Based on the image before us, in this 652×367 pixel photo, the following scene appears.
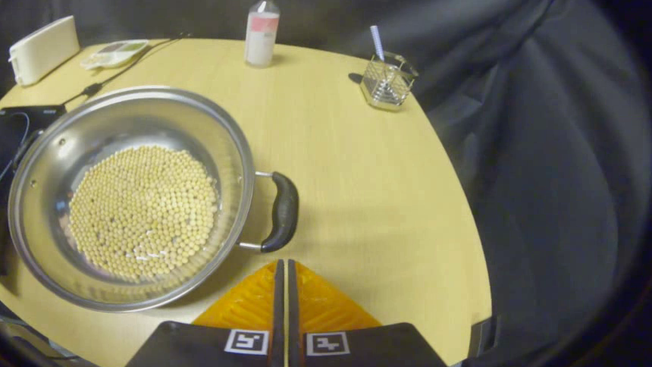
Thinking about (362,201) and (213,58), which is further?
(213,58)

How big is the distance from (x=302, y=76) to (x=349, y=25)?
0.816ft

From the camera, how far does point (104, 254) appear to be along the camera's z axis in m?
0.157

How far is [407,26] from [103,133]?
2.395 feet

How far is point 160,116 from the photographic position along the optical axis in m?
0.236

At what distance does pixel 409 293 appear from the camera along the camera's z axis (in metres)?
0.243

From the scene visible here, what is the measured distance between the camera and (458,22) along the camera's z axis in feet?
1.505

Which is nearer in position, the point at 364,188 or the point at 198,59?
the point at 364,188

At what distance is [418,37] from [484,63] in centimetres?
27.0

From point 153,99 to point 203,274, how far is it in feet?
0.769

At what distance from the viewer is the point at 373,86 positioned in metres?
0.427

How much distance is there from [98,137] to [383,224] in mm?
391

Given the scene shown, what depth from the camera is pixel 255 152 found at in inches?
12.02

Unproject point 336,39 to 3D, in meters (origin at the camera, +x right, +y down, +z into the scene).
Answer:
(0.042, -0.441, 0.551)

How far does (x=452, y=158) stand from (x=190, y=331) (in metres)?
1.018

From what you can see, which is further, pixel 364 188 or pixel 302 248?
pixel 364 188

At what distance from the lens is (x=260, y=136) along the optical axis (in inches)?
12.78

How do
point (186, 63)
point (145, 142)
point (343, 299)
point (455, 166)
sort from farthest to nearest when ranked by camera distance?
1. point (455, 166)
2. point (186, 63)
3. point (145, 142)
4. point (343, 299)

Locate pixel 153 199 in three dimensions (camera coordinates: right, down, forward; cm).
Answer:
(-18.5, 2.4, 21.4)

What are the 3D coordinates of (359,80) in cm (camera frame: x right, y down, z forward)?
(8.4, -26.3, 50.7)

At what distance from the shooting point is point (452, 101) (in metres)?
0.741

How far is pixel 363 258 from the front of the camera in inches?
10.12

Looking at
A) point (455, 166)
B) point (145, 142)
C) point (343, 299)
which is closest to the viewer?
point (343, 299)
